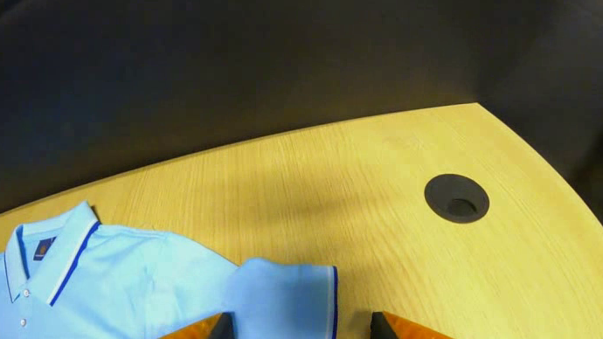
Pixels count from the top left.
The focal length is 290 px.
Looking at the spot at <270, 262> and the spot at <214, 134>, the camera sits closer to the spot at <270, 262>.
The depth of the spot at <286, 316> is 132 mm.
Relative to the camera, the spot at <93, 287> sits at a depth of 152 mm.
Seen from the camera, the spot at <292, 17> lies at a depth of 172 mm.
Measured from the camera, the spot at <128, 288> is 152 mm away.
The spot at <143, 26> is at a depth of 146 mm.
